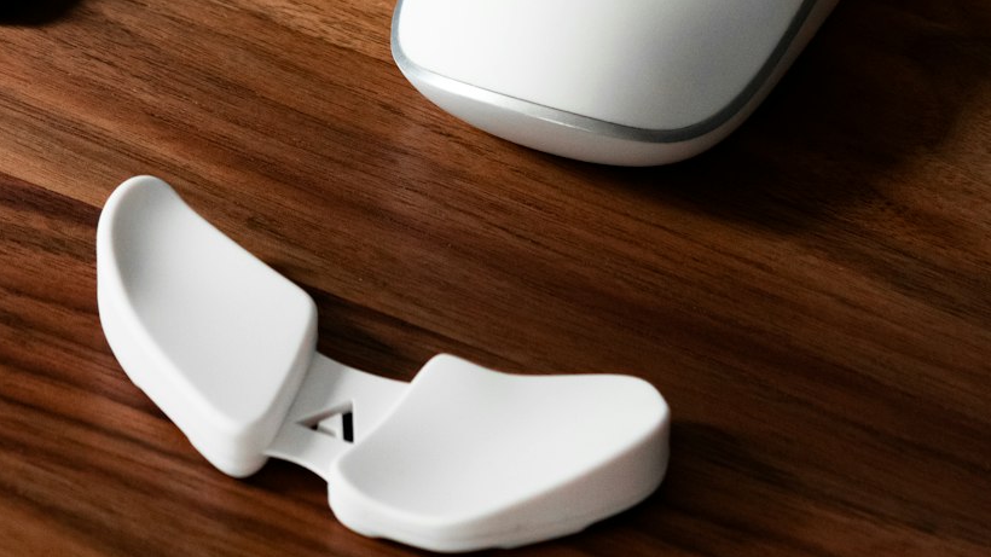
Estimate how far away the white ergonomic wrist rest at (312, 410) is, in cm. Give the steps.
Endpoints: (96, 249), (660, 486)
Real size ~ 9.9 cm
Size in pixels = sqrt((660 - 96)**2 + (486 - 249)**2) = 612 px
Focal length ~ 5170 px
Distance from the camera = focal length * real size / size in pixels = 5170 * 9.9 / 612 = 83.6 cm
